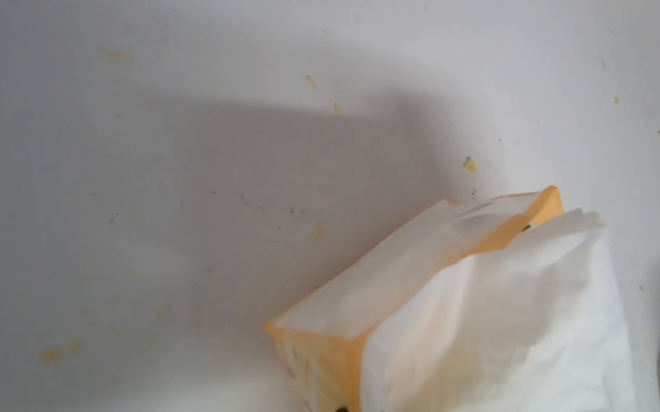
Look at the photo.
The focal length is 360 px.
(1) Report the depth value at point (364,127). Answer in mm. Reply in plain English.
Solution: From where the picture was taken, point (364,127) is about 159 mm away.
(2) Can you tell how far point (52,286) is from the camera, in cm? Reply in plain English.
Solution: Relative to the camera, point (52,286) sits at a depth of 11.5 cm.
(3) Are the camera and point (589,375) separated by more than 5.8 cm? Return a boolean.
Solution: True
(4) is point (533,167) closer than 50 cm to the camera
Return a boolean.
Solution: True
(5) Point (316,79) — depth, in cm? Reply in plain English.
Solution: Point (316,79) has a depth from the camera of 15.4 cm.
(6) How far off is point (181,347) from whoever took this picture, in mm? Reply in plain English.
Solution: Along the camera's viewing axis, point (181,347) is 124 mm out.
